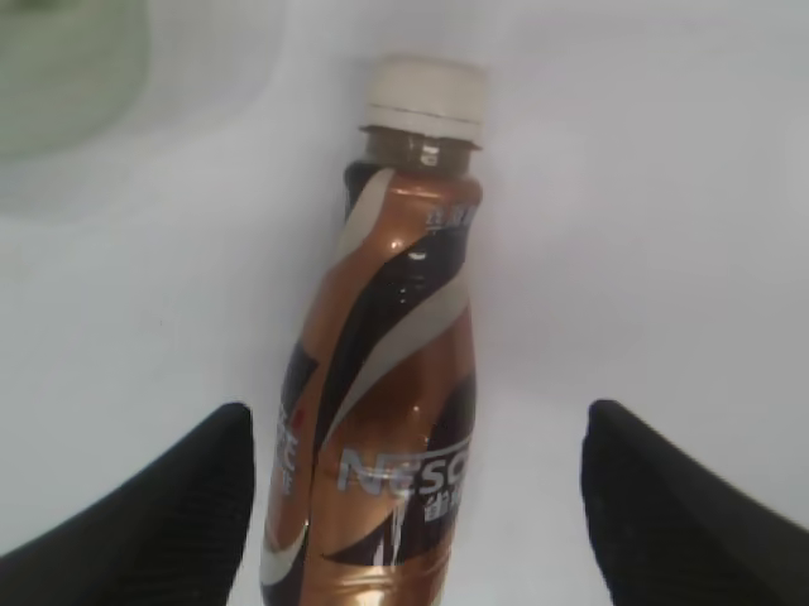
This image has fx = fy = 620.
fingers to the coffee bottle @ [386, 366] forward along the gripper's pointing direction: 4cm
